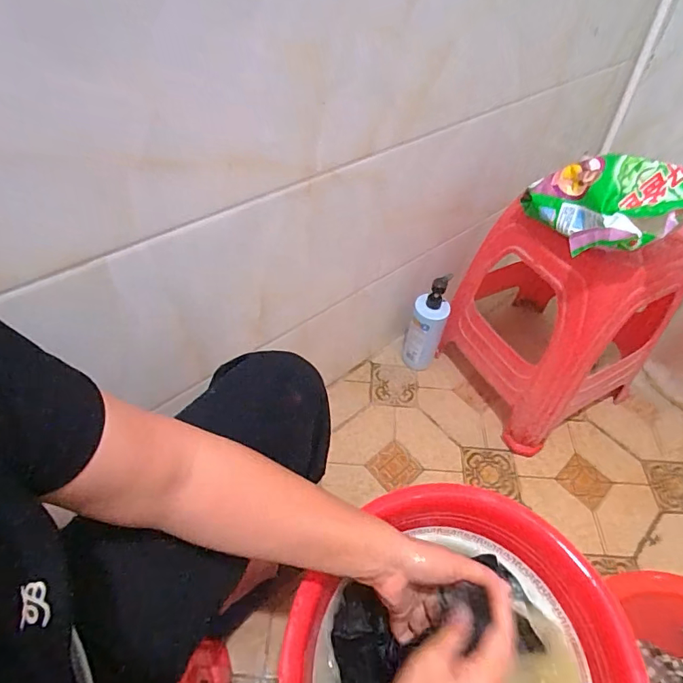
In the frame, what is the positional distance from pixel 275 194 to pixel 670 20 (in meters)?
1.192

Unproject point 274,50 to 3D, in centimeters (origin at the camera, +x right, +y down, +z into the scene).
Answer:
(-7.2, -32.0, 49.1)

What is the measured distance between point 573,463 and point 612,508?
110mm

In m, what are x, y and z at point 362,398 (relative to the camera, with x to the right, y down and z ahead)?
(0.053, 0.133, 1.089)

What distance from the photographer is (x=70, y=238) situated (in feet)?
1.737

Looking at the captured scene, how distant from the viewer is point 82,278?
1.803 feet

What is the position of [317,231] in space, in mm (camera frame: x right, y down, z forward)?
(-38, -187, 764)

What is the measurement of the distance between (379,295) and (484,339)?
0.815ft

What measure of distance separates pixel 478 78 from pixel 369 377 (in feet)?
2.229

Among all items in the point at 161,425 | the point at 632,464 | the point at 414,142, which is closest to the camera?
the point at 161,425

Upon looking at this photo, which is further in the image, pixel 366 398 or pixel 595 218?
pixel 366 398

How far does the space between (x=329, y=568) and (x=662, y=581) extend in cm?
64.7

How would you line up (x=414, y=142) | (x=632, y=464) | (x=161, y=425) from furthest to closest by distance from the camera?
(x=632, y=464) → (x=414, y=142) → (x=161, y=425)

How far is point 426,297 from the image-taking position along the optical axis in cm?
99.7

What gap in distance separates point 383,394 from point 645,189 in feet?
2.219

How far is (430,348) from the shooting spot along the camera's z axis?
107.8 cm

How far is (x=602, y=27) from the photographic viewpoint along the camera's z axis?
91.8cm

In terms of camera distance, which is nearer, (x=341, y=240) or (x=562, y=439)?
(x=341, y=240)

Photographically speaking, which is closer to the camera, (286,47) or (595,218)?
(286,47)

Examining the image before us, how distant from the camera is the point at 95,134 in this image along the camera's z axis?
18.41 inches

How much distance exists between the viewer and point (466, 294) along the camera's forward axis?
3.258 feet

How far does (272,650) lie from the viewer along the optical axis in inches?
30.66

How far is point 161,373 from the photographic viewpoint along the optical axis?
68.4 cm
